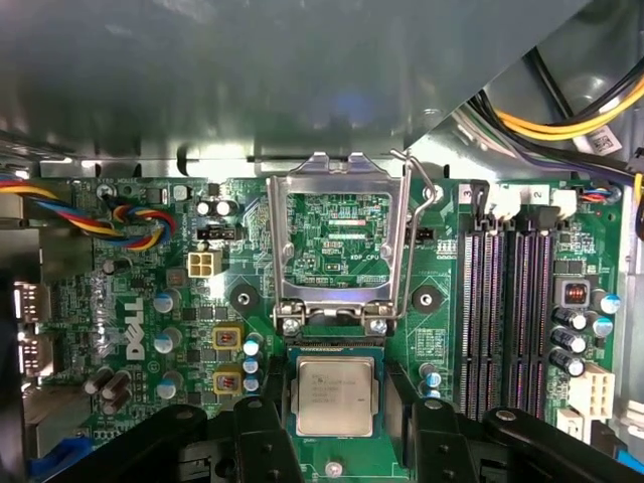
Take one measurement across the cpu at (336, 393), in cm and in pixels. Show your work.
Real span ≈ 3.6 cm
Edge pixels: (336, 347), (336, 437)
Apparent span = 437 − 347 = 90 px
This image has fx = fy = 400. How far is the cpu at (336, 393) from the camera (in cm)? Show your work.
Depth = focal length × real span ÷ apparent span = 400 × 3.6 ÷ 90 = 16.0 cm
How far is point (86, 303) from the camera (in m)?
0.165
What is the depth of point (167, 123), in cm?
10.4
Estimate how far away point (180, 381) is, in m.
0.166
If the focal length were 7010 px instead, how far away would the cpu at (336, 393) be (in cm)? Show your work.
Depth = focal length × real span ÷ apparent span = 7010 × 3.6 ÷ 90 = 280.4 cm
